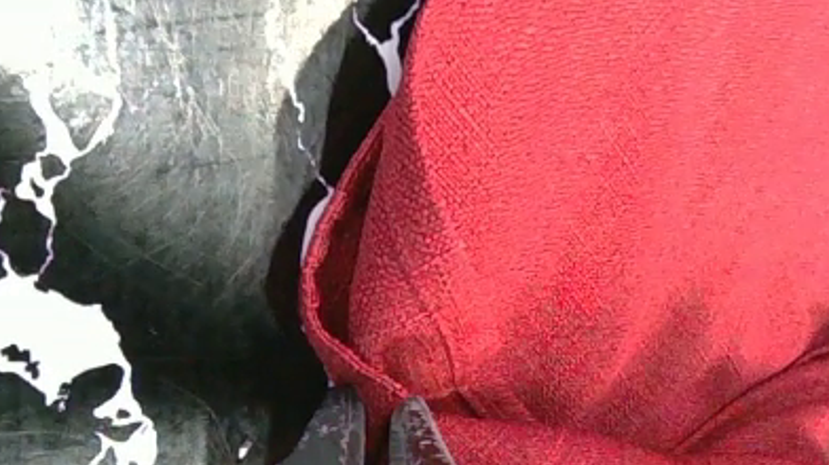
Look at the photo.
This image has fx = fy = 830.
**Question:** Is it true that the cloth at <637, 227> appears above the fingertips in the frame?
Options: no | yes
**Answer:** yes

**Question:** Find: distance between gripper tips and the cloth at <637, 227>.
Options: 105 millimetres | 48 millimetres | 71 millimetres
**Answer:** 71 millimetres

